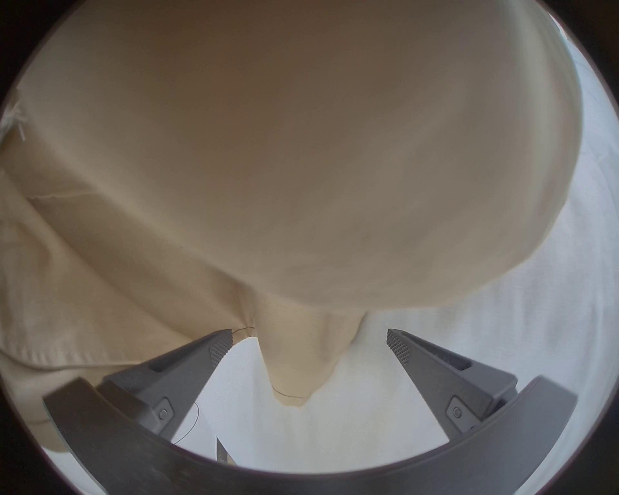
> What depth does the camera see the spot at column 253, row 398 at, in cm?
15.8
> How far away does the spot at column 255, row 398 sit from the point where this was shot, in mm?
157
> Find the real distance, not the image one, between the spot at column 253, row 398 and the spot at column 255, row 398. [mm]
3
